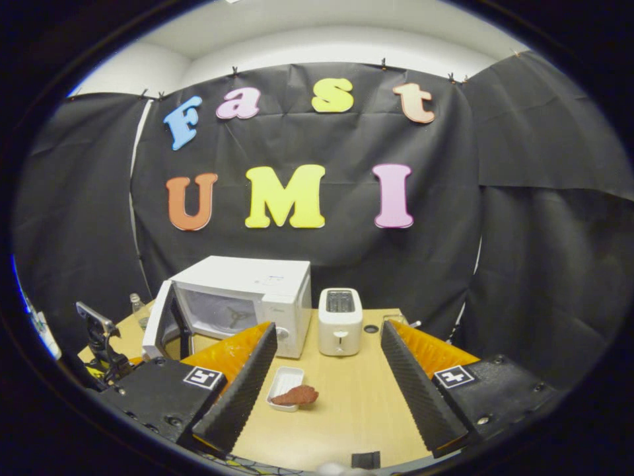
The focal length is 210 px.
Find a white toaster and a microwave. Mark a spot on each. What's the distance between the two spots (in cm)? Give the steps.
White toaster: pixel (340, 320), depth ≈ 53.7 cm
Microwave: pixel (246, 297), depth ≈ 51.0 cm
Gap in the image plane ≈ 25.9 cm
Depth gap = 53.7 - 51.0 = 2.7 cm
Total distance = √(gap in the image plane² + depth gap²) = √(25.9² + 2.7²) = 26.0 cm
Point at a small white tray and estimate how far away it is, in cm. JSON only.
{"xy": [286, 380], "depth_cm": 45.1}
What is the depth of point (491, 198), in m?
0.68
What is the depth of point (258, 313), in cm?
51.7
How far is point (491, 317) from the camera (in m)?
0.67
